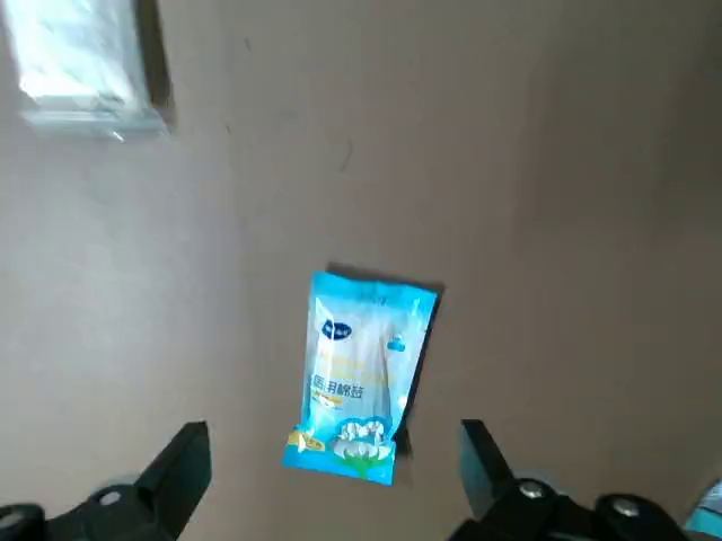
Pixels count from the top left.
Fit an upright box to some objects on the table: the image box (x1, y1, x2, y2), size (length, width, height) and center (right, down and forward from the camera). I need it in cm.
blue cotton swab packet: [283, 273, 438, 485]; [17.1, 9.3, 1.7]; [-0.4, 9.0, 35.3] cm

